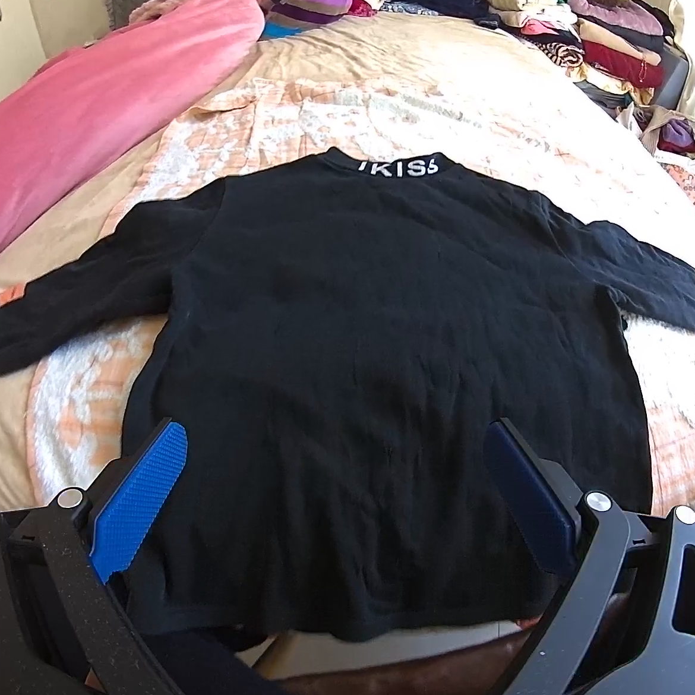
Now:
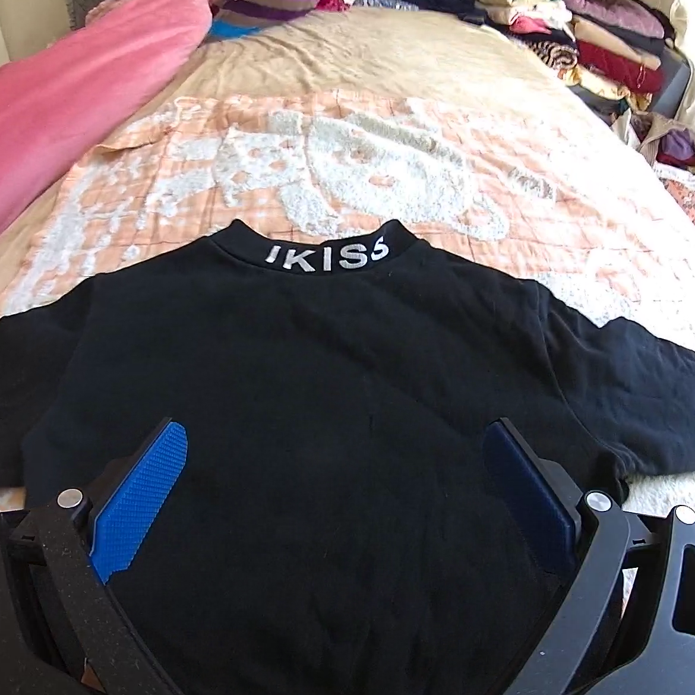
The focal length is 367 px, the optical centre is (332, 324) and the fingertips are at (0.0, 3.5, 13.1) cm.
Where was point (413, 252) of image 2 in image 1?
[454, 170]
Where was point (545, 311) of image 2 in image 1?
[546, 208]
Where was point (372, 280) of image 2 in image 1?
[428, 183]
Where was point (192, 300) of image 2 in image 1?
[309, 188]
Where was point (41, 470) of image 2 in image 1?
[187, 291]
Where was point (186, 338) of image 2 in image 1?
[307, 208]
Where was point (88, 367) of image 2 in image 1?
[227, 226]
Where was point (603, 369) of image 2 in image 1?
[591, 242]
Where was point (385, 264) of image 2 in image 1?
[436, 175]
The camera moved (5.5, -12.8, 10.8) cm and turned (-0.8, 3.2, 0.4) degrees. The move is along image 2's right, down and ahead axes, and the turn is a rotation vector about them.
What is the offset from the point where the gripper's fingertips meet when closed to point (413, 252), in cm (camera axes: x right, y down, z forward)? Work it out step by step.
Same point in image 1: (454, 170)
Lens distortion: too large to triangulate
Depth ≈ 27.8 cm
Right of the camera ≈ 6.3 cm
Down from the camera ≈ -5.6 cm
Offset = (right, down, depth) − fingertips = (6.3, -5.6, 27.8) − (0.0, 3.5, 13.1) = (6.3, -9.1, 14.7) cm
If I closed now, would that point be between the fingertips? no
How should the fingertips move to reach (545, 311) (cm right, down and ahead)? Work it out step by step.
Same point in image 1: (546, 208)
Lens distortion: too large to triangulate
Depth ≈ 25.3 cm
Right of the camera ≈ 16.7 cm
Down from the camera ≈ -1.0 cm
Offset = (right, down, depth) − fingertips = (16.7, -1.0, 25.3) − (0.0, 3.5, 13.1) = (16.7, -4.5, 12.2) cm
If I closed now, would that point be between the fingertips? no
